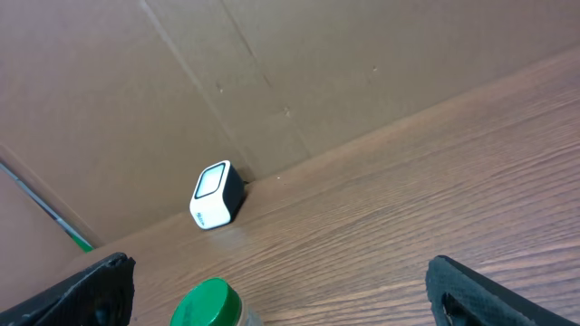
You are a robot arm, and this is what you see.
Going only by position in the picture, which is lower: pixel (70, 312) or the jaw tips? Pixel (70, 312) is lower in the picture.
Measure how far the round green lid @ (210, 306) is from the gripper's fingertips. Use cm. Around 21.4 cm, I'd say.
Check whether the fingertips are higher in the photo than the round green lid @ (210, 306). Yes.
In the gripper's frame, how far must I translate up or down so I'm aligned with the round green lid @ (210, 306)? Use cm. Shift 16.3 cm down.
